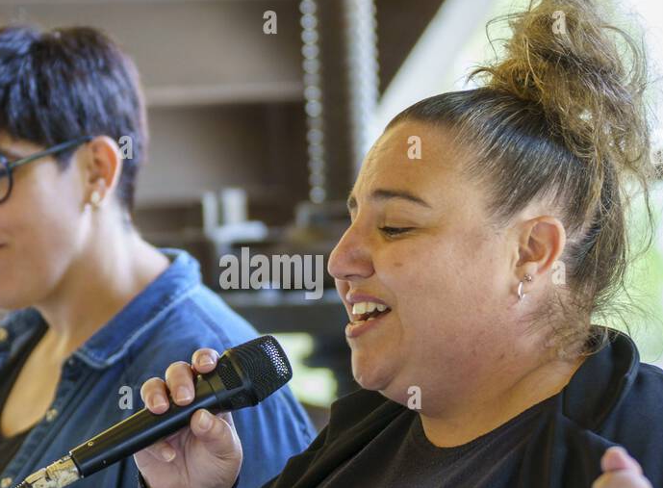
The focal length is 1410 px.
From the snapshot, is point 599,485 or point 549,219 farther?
point 549,219

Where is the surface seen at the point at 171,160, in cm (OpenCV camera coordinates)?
(-43, -23, 385)

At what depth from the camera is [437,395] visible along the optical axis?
51.2 inches

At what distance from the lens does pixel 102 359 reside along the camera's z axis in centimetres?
179

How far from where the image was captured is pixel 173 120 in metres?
3.85

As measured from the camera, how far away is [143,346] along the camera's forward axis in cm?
180

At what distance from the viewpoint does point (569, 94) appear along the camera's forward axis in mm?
1353

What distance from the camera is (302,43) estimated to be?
3.80 meters

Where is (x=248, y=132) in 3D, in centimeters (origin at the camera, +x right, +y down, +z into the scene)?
(-23, -31, 390)

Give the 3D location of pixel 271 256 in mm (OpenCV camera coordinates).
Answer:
(-111, 23, 2641)

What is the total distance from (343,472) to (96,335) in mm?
547

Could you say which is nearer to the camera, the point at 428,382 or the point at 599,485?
the point at 599,485

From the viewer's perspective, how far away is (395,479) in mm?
1317

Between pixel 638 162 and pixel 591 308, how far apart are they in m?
0.16

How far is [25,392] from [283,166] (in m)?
2.01

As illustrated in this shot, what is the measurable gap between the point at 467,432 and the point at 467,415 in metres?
0.02

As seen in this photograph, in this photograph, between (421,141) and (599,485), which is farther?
(421,141)

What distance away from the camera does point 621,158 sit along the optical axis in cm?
137

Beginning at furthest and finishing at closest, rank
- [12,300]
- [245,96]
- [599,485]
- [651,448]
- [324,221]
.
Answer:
[245,96]
[324,221]
[12,300]
[651,448]
[599,485]

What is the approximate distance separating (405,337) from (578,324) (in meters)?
0.17

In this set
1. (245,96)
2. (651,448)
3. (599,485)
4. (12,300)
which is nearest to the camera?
(599,485)

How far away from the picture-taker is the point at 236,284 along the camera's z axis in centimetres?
266

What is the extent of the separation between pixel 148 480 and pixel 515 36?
22.5 inches
